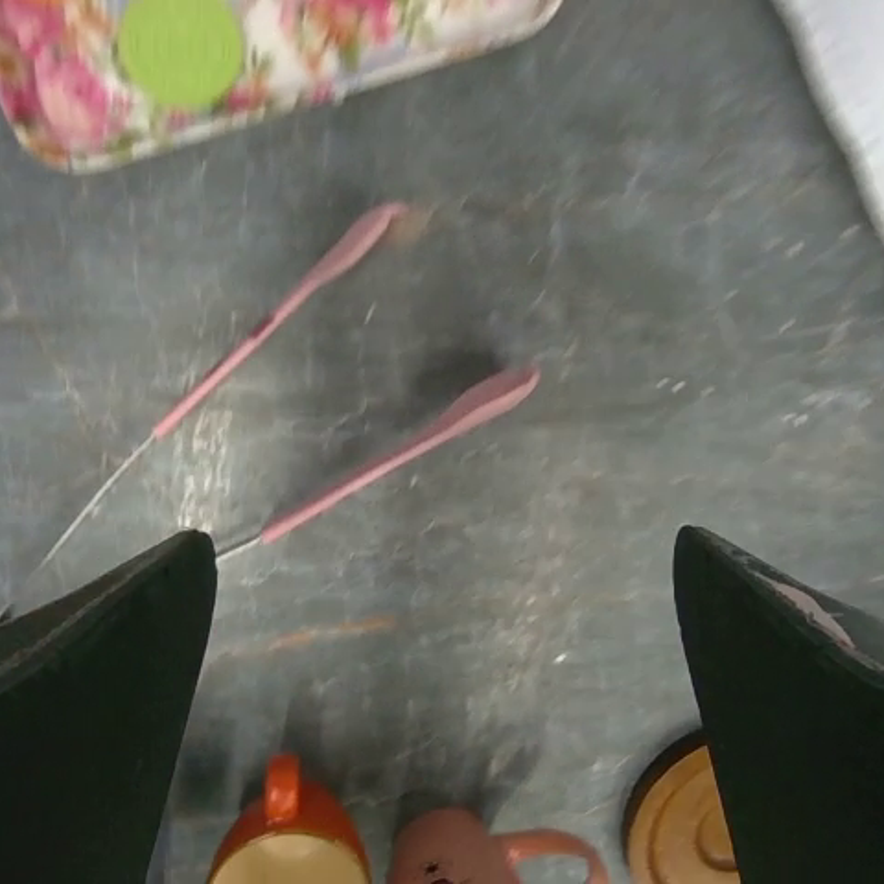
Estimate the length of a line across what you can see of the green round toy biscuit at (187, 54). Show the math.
True size: about 4.5 cm
Endpoints: (118, 54), (244, 54)
Apparent size = 244 - 118 = 126 px
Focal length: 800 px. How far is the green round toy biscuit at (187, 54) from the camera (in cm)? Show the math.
Distance = focal length * true size / apparent size = 800 * 4.5 / 126 = 28.6 cm
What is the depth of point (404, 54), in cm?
30.3
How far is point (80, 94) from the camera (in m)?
0.29
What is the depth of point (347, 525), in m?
0.34
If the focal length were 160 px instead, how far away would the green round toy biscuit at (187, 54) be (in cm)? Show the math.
Distance = focal length * true size / apparent size = 160 * 4.5 / 126 = 5.7 cm
